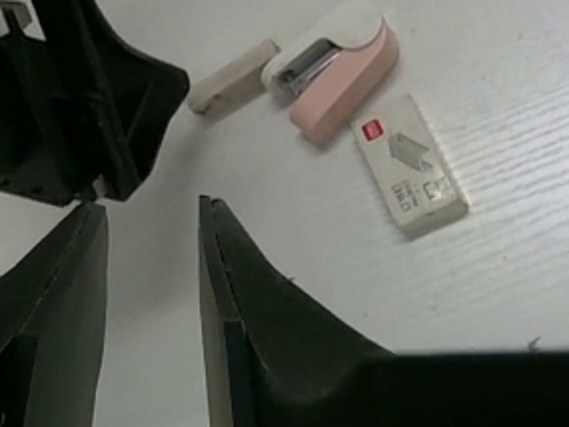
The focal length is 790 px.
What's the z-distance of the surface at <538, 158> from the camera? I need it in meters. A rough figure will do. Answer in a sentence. The depth of the surface at <538, 158> is 0.35 m.
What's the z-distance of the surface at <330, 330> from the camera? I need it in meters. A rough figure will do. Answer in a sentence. The depth of the surface at <330, 330> is 0.09 m.
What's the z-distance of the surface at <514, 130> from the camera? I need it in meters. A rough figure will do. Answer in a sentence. The depth of the surface at <514, 130> is 0.36 m.
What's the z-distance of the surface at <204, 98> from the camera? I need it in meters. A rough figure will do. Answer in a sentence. The depth of the surface at <204, 98> is 0.40 m.
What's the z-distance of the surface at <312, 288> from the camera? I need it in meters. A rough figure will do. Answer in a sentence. The depth of the surface at <312, 288> is 0.38 m.
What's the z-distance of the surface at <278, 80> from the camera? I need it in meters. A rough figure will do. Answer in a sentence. The depth of the surface at <278, 80> is 0.38 m.
